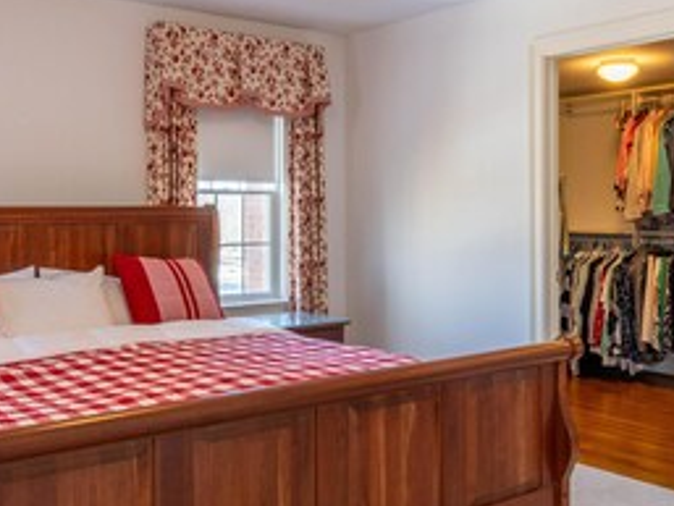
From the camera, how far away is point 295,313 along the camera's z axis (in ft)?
16.6

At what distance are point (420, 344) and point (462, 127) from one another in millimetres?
1291

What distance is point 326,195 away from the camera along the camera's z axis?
5307 mm

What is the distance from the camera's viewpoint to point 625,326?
19.6 ft

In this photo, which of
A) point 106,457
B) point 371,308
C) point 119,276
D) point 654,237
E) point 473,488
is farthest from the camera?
point 654,237

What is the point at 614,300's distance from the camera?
6.03 metres

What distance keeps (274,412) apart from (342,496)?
0.34 metres

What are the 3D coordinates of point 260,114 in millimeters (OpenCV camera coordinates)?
(-464, -838, 5059)

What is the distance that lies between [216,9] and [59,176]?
51.2 inches

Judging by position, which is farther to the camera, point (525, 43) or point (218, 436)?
point (525, 43)

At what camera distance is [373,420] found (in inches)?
89.4

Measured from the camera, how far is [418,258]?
4959 mm

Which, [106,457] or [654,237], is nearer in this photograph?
[106,457]

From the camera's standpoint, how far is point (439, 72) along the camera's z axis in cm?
478

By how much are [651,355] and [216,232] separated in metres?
3.28

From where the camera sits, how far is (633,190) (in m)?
6.08

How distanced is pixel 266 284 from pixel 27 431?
139 inches

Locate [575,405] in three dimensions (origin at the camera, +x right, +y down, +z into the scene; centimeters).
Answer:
(154, 98, 551)

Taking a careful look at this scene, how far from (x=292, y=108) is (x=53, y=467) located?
139 inches

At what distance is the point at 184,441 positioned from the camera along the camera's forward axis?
1.92m

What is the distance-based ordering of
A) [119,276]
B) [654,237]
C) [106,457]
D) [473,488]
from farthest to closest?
[654,237] → [119,276] → [473,488] → [106,457]

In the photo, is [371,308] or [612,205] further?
[612,205]

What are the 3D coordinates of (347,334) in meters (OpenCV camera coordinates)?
(0.06, 0.52, 5.41)
